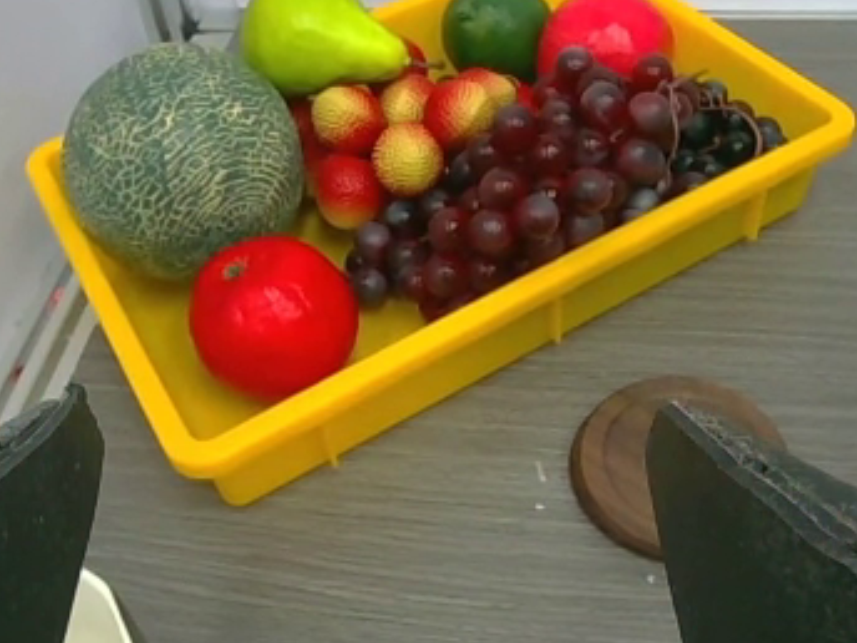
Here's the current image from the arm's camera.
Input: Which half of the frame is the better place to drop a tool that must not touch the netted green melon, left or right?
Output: Right
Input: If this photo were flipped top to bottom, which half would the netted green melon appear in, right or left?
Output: Left
